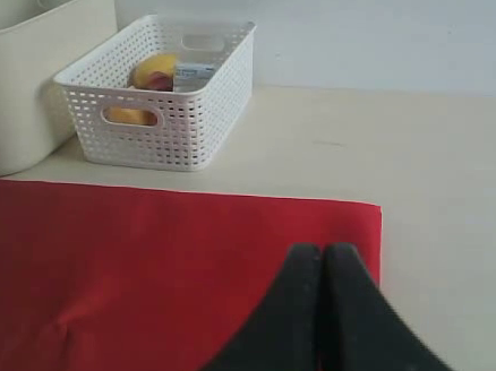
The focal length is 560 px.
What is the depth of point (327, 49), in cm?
69.1
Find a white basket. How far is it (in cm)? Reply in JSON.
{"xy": [196, 120], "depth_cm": 51.7}
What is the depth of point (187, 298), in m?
0.394
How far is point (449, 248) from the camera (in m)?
0.452
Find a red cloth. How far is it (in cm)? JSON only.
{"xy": [100, 293], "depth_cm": 39.8}
